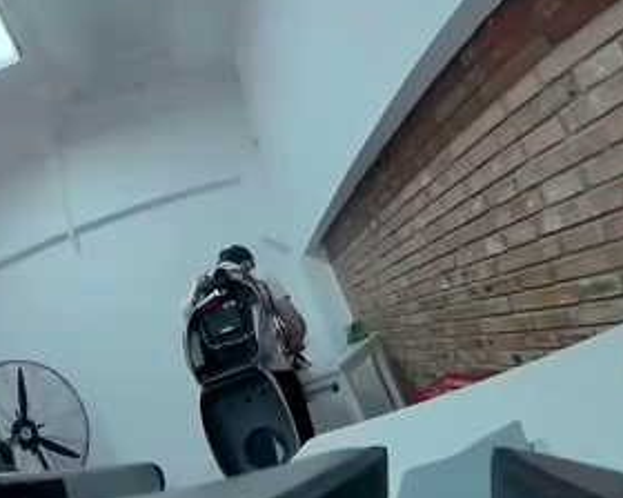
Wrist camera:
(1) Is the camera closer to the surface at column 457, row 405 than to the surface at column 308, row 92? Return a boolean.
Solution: true
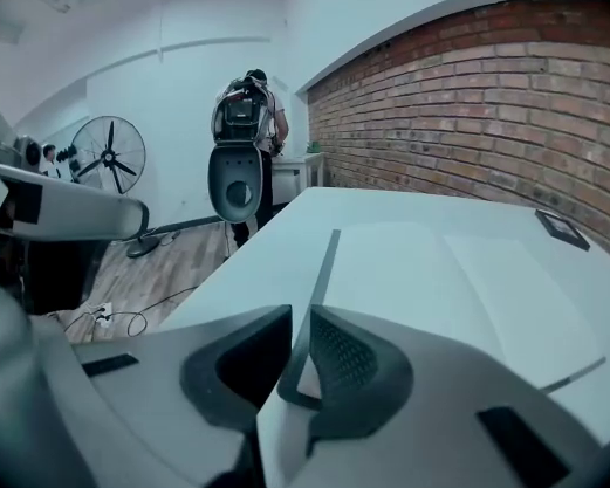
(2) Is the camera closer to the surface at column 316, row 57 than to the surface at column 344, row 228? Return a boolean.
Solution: false
